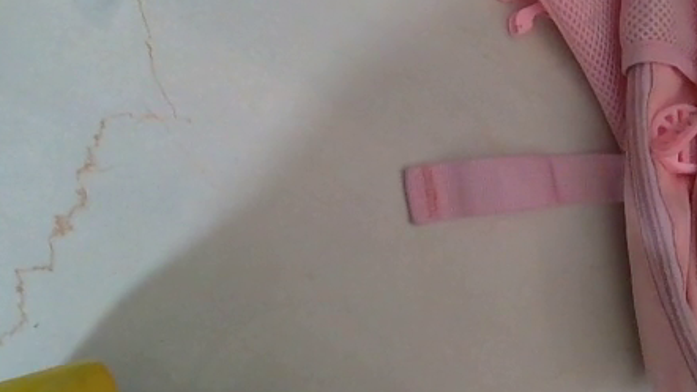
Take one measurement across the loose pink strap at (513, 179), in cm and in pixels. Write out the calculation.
Actual size: about 2.6 cm
Opposite edges: (511, 156), (517, 211)
Size in pixels = sqrt((517 - 511)^2 + (211 - 156)^2) = 55 px
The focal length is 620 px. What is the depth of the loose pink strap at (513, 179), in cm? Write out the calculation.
Depth = focal length * actual size / size in pixels = 620 * 2.6 / 55 = 29.3 cm
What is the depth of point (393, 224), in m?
0.271
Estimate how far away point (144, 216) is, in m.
0.230
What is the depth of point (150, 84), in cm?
23.3
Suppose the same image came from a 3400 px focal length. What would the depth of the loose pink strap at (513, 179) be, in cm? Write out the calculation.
Depth = focal length * actual size / size in pixels = 3400 * 2.6 / 55 = 160.7 cm
